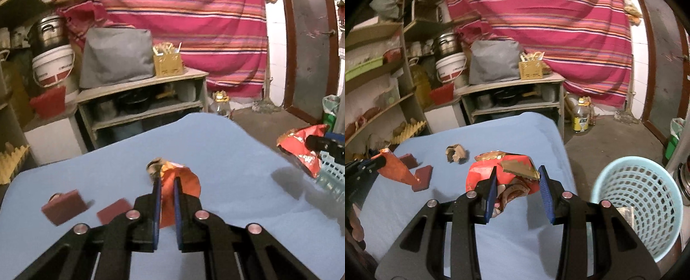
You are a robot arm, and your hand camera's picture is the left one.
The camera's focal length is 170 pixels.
<question>Give the depth of the point at (179, 67) relative to the camera. [cm] Tell me briefly.</question>
<answer>Maybe 91.3 cm.</answer>
<question>Which is nearer in depth, the point at (256, 127) or the blue table seen at (221, 149)? Tell me briefly.</question>
<answer>Pretty sure it's the blue table seen at (221, 149).</answer>
<question>Distance between the blue table seen at (221, 149) and the point at (212, 105) please
[cm] Tell me briefly.</question>
<answer>Just about 99.4 cm.</answer>
<question>How far away from the viewer does the point at (112, 159) sit in cm? Tell me briefly.</question>
<answer>Its depth is about 41.2 cm.</answer>
<question>What distance separates the point at (227, 254) from the camera in cm? Tell me briefly.</question>
<answer>The camera is 4.9 cm from the point at (227, 254).</answer>
<question>What is the distance between the camera and the point at (212, 105) in cm? Tell me briefly.</question>
<answer>Approximately 133.2 cm.</answer>
<question>Distance, the point at (256, 127) to the point at (236, 82) in cm? Tell me briefly.</question>
<answer>Approximately 45.7 cm.</answer>
<question>Find the depth of the point at (236, 82). [cm] Tell me briefly.</question>
<answer>Roughly 148.4 cm from the viewpoint.</answer>
